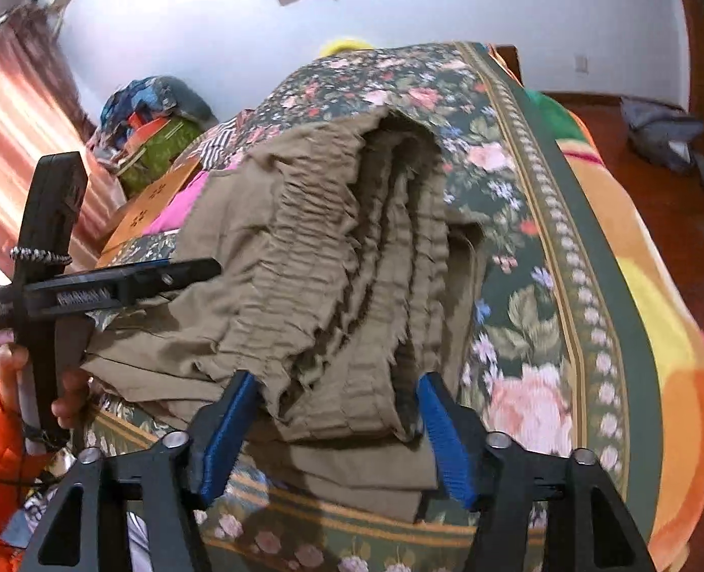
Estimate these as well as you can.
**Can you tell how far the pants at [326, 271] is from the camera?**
13.9 cm

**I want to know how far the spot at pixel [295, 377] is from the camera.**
11.8 cm

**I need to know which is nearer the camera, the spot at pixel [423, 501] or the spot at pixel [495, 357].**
the spot at pixel [423, 501]

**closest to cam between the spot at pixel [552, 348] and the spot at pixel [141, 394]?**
the spot at pixel [141, 394]

